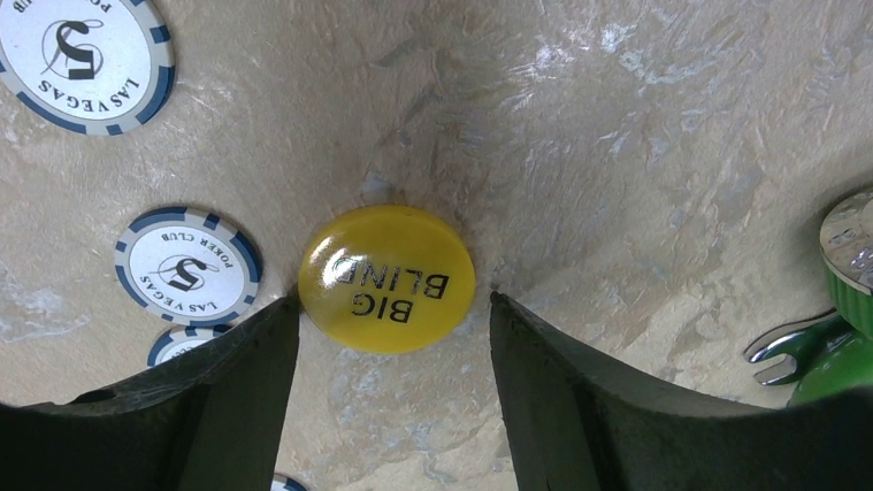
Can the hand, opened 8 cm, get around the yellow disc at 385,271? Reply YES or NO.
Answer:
YES.
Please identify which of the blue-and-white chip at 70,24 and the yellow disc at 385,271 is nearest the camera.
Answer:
blue-and-white chip
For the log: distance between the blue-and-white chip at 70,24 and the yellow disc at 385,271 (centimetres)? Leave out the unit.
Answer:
9.3
